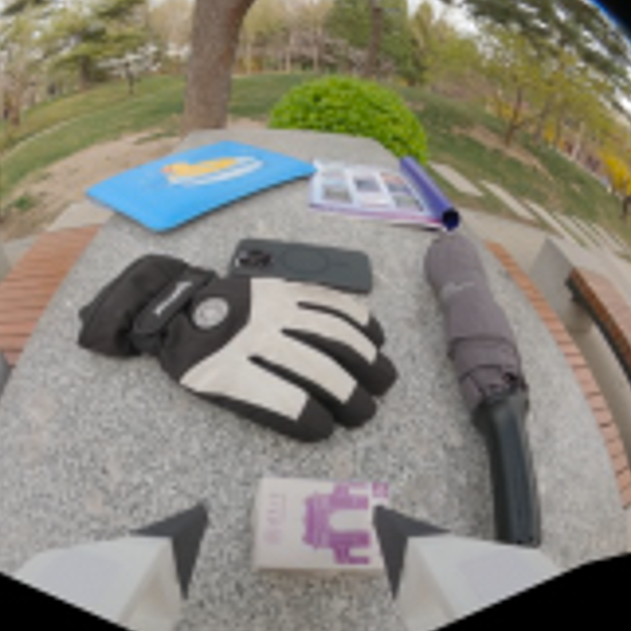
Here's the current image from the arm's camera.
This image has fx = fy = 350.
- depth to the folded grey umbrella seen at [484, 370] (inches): 9.1
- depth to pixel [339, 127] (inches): 63.0
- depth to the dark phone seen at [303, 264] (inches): 13.7
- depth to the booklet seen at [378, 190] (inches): 22.3
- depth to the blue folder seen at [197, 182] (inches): 18.4
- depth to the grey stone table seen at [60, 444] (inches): 7.0
